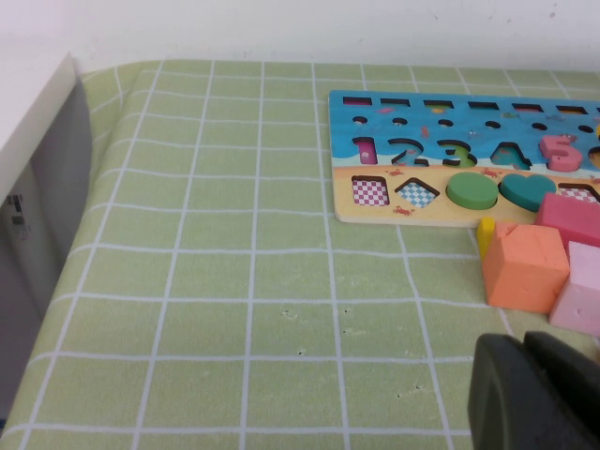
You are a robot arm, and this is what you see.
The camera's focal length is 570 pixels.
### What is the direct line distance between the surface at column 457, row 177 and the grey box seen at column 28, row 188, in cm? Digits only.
47.4

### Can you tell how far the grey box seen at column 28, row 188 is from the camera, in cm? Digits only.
64.8

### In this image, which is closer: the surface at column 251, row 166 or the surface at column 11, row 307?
surface at column 251, row 166

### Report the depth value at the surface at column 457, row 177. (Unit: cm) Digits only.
44.7

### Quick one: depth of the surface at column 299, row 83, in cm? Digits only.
58.8

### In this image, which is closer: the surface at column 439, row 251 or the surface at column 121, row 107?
surface at column 439, row 251

